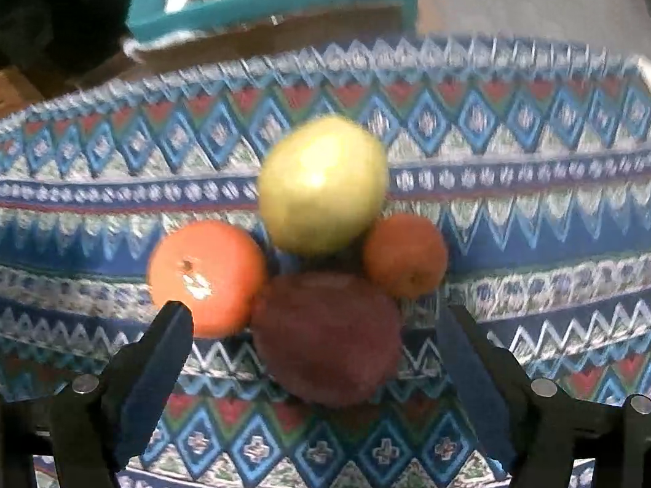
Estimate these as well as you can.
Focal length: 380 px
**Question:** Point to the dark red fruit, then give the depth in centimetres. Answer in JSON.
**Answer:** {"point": [327, 339], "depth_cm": 15.2}

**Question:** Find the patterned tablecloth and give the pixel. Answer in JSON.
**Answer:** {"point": [545, 243]}

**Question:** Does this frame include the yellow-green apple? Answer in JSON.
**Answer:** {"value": true}

